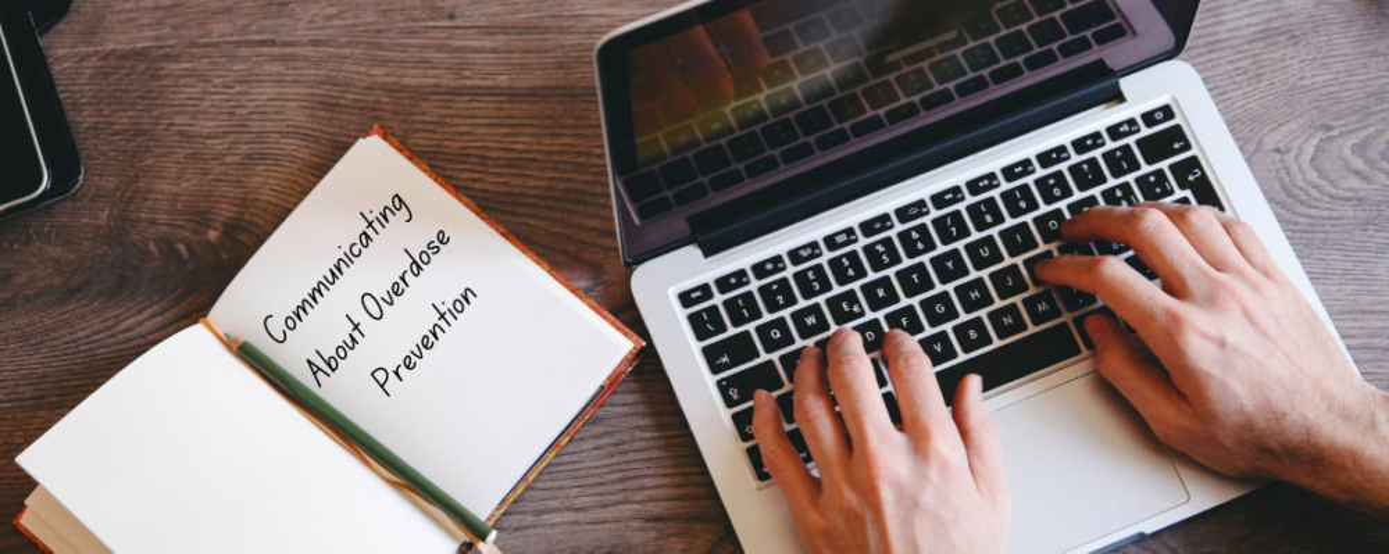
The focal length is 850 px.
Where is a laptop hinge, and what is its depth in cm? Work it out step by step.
Location: (925, 157)
Endpoints: (700, 249), (1117, 78)
Apparent span = √((1117 − 700)² + (249 − 78)²) = 451 px
Real span ≈ 24.2 cm
Depth = focal length × real span ÷ apparent span = 850 × 24.2 ÷ 451 = 45.6 cm
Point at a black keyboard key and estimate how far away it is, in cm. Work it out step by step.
Location: (1013, 360)
Endpoints: (941, 385), (1074, 339)
Apparent span = √((1074 − 941)² + (385 − 339)²) = 141 px
Real span ≈ 7.3 cm
Depth = focal length × real span ÷ apparent span = 850 × 7.3 ÷ 141 = 44.0 cm
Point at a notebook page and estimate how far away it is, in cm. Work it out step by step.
Location: (421, 325)
Endpoints: (279, 229), (567, 425)
Apparent span = √((567 − 279)² + (425 − 229)²) = 348 px
Real span ≈ 18.0 cm
Depth = focal length × real span ÷ apparent span = 850 × 18.0 ÷ 348 = 44.0 cm
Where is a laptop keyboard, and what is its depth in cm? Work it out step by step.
Location: (943, 271)
Endpoints: (706, 367), (1202, 167)
Apparent span = √((1202 − 706)² + (367 − 167)²) = 535 px
Real span ≈ 28.2 cm
Depth = focal length × real span ÷ apparent span = 850 × 28.2 ÷ 535 = 44.8 cm
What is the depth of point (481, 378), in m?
0.436
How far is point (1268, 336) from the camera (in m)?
0.425
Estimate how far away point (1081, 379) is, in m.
0.439
